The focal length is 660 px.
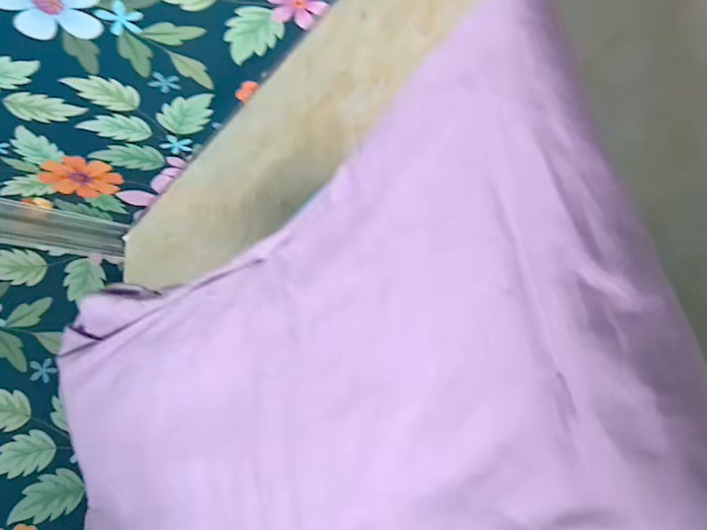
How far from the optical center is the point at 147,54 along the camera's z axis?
65.8cm

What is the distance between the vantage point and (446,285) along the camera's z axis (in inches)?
8.14

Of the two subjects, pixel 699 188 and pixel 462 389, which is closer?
pixel 462 389

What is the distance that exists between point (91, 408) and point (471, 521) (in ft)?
0.974

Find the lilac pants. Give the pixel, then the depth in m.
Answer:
(401,421), 0.222 m

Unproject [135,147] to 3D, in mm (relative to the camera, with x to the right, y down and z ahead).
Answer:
(-238, -125, 778)

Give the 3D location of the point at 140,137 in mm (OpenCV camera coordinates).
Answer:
(-228, -133, 765)

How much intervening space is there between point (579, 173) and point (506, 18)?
5.7cm

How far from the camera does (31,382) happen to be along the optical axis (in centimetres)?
84.2

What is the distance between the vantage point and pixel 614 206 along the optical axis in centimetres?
16.1

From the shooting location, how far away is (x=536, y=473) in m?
0.167

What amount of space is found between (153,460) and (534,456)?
0.255 m

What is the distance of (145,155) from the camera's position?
0.794m

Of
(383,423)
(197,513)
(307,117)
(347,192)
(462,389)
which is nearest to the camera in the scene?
(462,389)

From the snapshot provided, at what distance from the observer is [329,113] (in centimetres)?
53.1

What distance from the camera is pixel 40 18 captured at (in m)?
0.613

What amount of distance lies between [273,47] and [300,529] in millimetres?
488

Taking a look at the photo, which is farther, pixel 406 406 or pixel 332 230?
pixel 332 230
